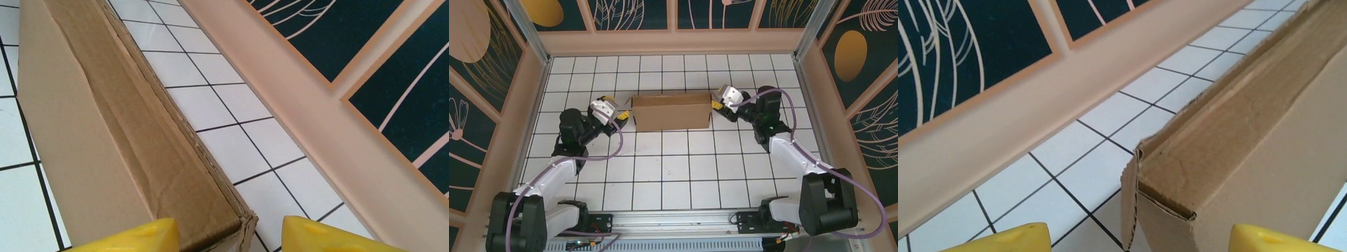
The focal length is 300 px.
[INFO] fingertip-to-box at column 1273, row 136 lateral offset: right by 7.7 centimetres
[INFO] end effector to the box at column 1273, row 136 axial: 8.2 centimetres
